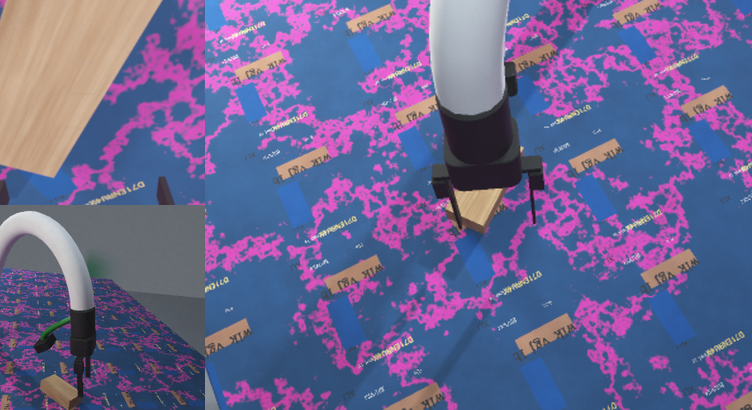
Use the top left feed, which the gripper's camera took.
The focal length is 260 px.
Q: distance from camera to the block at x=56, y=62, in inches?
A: It's 4.0 inches away.
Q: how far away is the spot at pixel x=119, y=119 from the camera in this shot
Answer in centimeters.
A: Depth: 15.6 centimeters.
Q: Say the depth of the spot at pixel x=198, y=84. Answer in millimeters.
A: About 148 millimeters from the camera.
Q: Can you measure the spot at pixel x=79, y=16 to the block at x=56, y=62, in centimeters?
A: 2.0 centimeters
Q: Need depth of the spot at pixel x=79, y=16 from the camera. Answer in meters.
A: That's 0.092 meters.
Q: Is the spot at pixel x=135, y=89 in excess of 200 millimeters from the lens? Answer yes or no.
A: No
